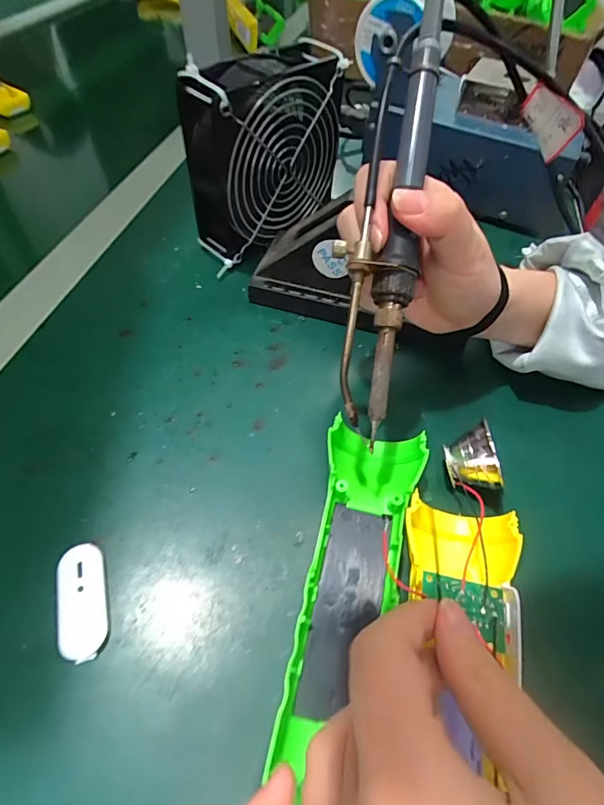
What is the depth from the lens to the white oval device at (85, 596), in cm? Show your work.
Opposite edges: (80, 544), (85, 662)
Actual span across the line of sight ≈ 5.4 cm
Span in pixels = √((85 − 80)² + (662 − 544)²) = 118 px
Focal length ≈ 440 px
Distance from the camera = focal length × actual span / span in pixels = 440 × 5.4 / 118 = 20.1 cm
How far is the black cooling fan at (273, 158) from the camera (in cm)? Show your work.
Opposite edges: (222, 61), (222, 275)
Actual span across the line of sight ≈ 16.1 cm
Span in pixels = 275 − 61 = 214 px
Distance from the camera = focal length × actual span / span in pixels = 440 × 16.1 / 214 = 33.1 cm
